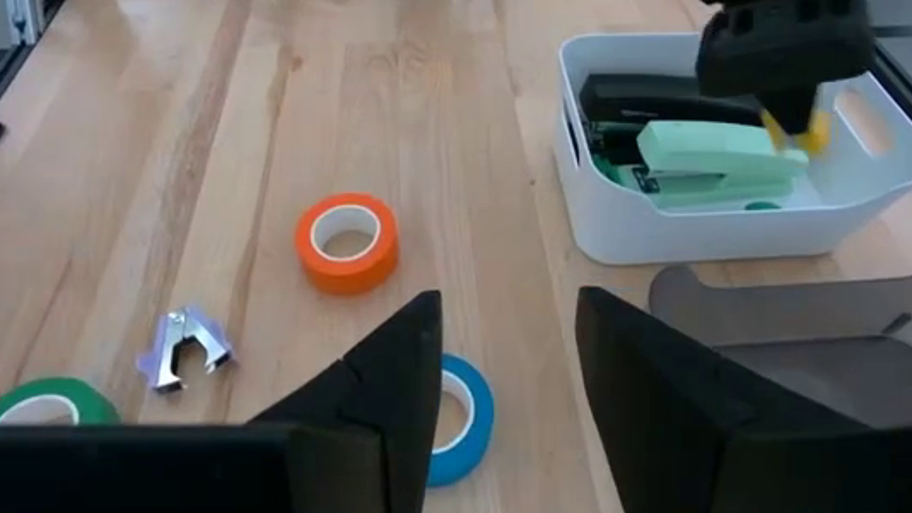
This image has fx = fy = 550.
> With the camera turned upside down around its lens axis, which side of the silver staple remover at pixel (176, 334) would the green stapler at pixel (709, 161) be on, right or left?
A: right
B: left
B
> If you slide a sheet of paper down over the printed photo from its top edge, which of the silver staple remover at pixel (176, 334) or the green stapler at pixel (709, 161) gets hidden first?
A: the silver staple remover
B: the green stapler
B
> If a flashlight at the green stapler at pixel (709, 161) were aimed straight at the silver staple remover at pixel (176, 334), which way across the photo would its beam point, right or left?
A: right
B: left
B
